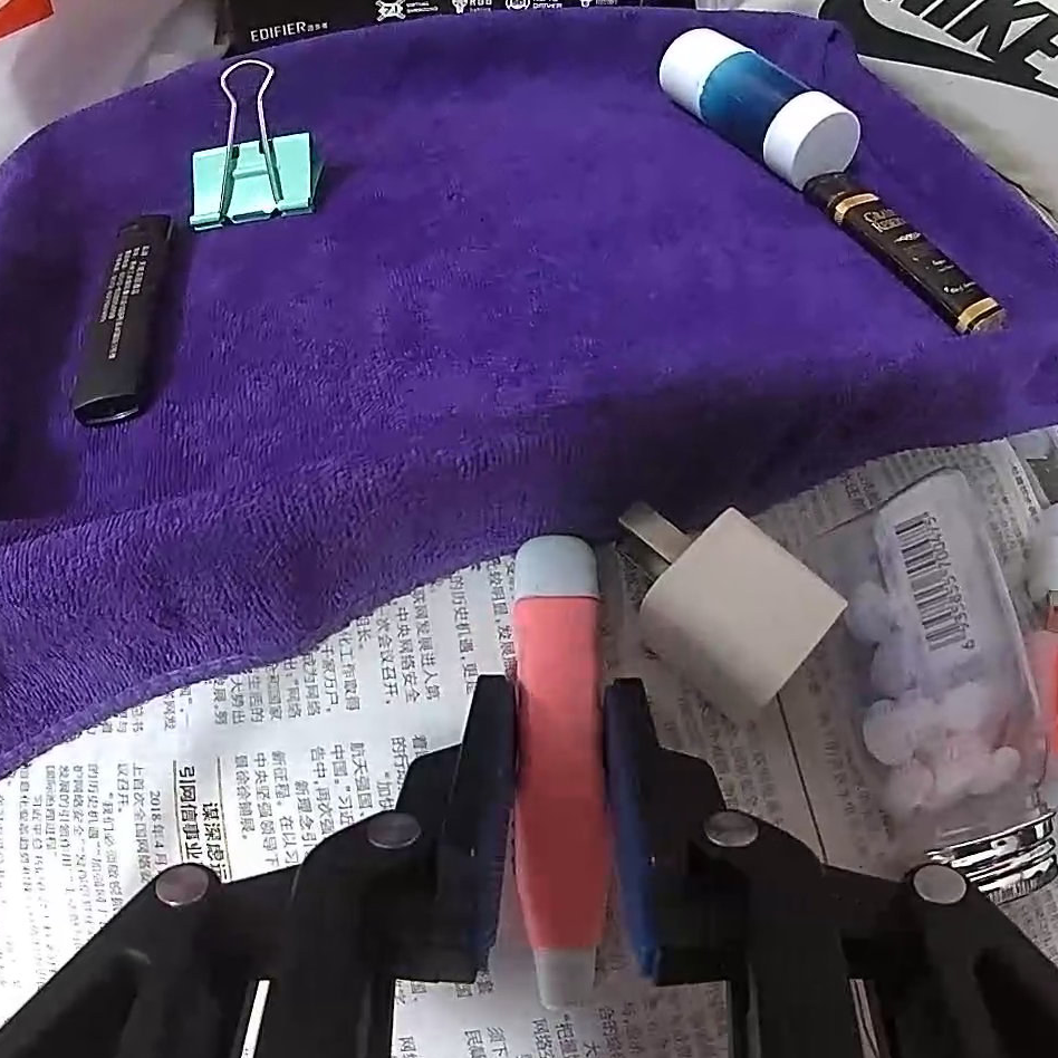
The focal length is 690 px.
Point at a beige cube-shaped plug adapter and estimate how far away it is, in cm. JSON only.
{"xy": [741, 622], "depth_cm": 11.1}
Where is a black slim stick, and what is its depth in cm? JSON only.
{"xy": [124, 320], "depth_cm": 15.2}
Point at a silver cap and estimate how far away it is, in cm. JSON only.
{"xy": [997, 861], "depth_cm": 8.8}
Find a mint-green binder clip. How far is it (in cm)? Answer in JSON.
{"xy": [252, 170], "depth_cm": 18.0}
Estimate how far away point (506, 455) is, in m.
0.11
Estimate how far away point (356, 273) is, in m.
0.18
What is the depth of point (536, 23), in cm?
21.6
